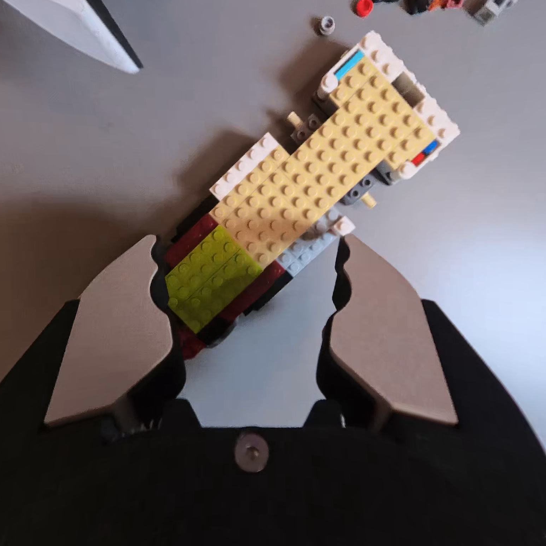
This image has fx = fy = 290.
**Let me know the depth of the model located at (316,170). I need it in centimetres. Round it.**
It's roughly 14 centimetres from the lens.

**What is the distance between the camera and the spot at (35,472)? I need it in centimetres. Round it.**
It's roughly 5 centimetres from the lens.

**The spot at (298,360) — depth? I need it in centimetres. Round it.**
It's about 18 centimetres away.

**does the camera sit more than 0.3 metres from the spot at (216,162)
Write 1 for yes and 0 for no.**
0

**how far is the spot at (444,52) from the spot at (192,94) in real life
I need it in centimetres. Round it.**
About 14 centimetres apart.

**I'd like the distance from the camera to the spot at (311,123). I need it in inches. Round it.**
I'd estimate 6 inches.

